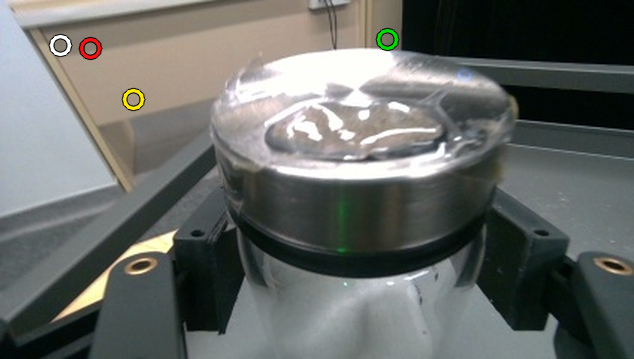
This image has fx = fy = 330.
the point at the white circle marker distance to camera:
3.4 feet.
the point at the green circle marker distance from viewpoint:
4.7 feet.
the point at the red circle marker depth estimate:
3.5 feet.
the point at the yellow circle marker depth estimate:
4.0 feet.
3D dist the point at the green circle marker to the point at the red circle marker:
3.7 feet.
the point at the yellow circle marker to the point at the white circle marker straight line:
0.8 feet.
